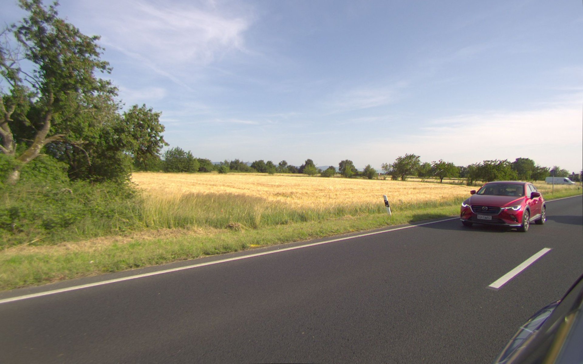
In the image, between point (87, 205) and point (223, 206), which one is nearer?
point (87, 205)

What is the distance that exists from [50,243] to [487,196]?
41.4 ft

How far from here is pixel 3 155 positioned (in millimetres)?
12465

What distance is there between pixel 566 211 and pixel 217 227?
16.3 metres

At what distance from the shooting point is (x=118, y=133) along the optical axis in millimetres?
16311

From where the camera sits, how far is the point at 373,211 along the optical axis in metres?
15.3

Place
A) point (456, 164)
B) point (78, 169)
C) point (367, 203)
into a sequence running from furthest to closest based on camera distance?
1. point (456, 164)
2. point (78, 169)
3. point (367, 203)

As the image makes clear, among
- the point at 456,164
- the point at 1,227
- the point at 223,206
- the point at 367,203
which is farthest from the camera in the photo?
the point at 456,164

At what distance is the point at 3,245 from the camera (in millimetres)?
6898

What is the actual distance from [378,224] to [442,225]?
224cm

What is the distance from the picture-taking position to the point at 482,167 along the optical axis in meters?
59.5

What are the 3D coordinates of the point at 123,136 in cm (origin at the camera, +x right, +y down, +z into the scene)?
(-891, -221, 1636)

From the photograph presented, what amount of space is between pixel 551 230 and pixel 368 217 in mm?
5549

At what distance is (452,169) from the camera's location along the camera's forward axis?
211 feet

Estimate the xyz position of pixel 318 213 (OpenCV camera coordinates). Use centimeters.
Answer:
(135, 146, 1307)

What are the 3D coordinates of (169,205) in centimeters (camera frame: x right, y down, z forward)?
(-447, 99, 1138)

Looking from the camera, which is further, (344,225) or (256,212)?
(256,212)

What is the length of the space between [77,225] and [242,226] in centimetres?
470

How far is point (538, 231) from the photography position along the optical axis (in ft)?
29.4

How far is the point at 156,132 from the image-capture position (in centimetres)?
1724

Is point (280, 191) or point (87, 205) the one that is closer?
point (87, 205)

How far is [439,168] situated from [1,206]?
230 feet

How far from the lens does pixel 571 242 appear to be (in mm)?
7299
